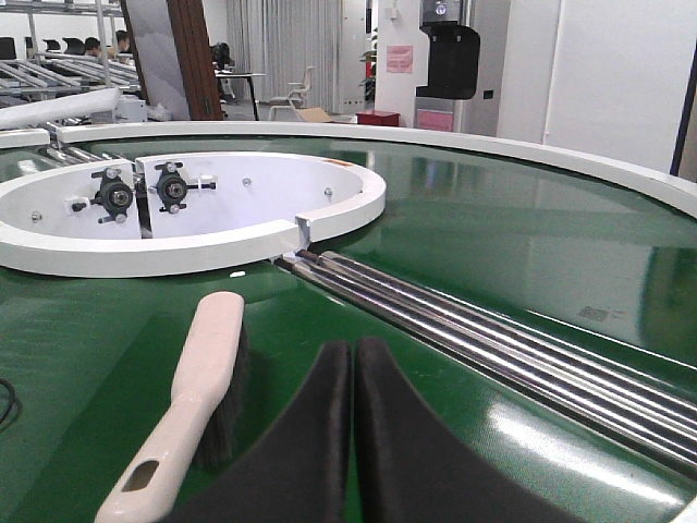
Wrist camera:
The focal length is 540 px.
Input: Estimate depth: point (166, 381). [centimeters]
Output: 43.0 cm.
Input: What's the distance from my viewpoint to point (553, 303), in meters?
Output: 0.576 m.
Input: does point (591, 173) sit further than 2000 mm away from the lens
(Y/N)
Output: N.
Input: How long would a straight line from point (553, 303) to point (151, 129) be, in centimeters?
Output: 134.1 cm.
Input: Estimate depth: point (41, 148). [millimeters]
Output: 1389 mm.
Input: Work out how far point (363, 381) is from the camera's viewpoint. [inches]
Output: 3.9 in.
